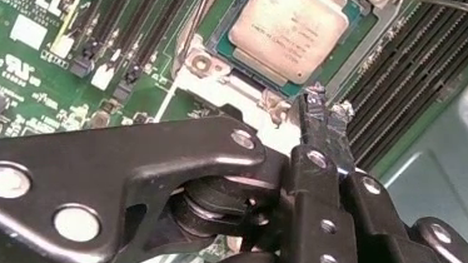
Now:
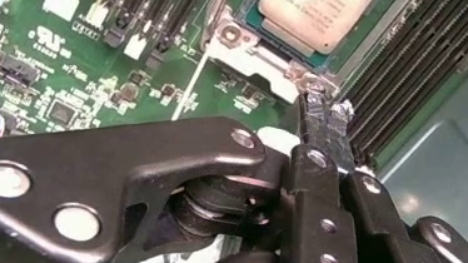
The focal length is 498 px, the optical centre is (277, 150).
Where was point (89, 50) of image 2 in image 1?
[59, 79]
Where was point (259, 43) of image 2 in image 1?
[231, 72]
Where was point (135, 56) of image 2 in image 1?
[102, 87]
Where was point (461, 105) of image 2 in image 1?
[440, 136]
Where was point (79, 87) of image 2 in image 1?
[50, 115]
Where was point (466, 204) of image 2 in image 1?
hidden
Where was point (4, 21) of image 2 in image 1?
out of view
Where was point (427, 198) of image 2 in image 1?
hidden
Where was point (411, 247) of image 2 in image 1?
on the gripper
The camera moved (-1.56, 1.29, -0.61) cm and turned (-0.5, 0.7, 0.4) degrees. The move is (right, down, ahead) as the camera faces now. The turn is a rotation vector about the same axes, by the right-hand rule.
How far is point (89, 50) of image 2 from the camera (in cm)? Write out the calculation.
Same point in image 1: (59, 79)
Lens distortion: small
Corrected for the turn = (59, 79) rotated by (0.5, -0.7, -0.4) degrees = (51, 76)
Shift in x = 51 - 89 = -38 px
Pixels from centre = 51 - 277 = -226 px
Depth = (focal length * move right - pixels from centre * move ahead) / shift = (498 * (-1.56) - (-226) * (-0.61)) / (-38) = (-776.88 - 137.86) / (-38) = -914.74 / (-38) = 24.1 cm
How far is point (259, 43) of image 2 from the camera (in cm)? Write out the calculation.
Same point in image 1: (231, 72)
Lens distortion: small
Corrected for the turn = (231, 72) rotated by (0.5, -0.7, -0.4) degrees = (224, 68)
Shift in x = 224 - 259 = -35 px
Pixels from centre = 224 - 277 = -53 px
Depth = (focal length * move right - pixels from centre * move ahead) / shift = (498 * (-1.56) - (-53) * (-0.61)) / (-35) = (-776.88 - 32.33) / (-35) = -809.21 / (-35) = 23.1 cm
